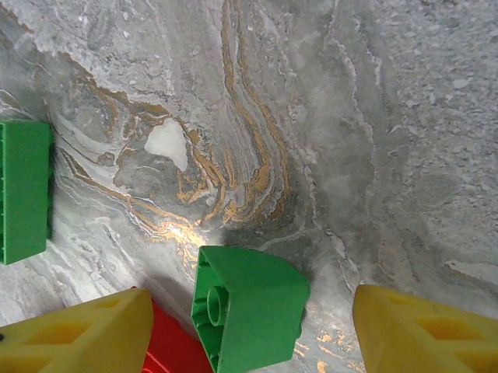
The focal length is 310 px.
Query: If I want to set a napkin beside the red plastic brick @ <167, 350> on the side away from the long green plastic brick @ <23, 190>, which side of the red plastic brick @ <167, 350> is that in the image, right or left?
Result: right
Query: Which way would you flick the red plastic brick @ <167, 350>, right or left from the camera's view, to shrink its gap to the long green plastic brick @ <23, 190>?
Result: left
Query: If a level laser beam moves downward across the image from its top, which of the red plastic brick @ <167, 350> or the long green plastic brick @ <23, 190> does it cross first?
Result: the long green plastic brick
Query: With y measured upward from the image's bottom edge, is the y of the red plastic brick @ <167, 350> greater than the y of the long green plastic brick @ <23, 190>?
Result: no
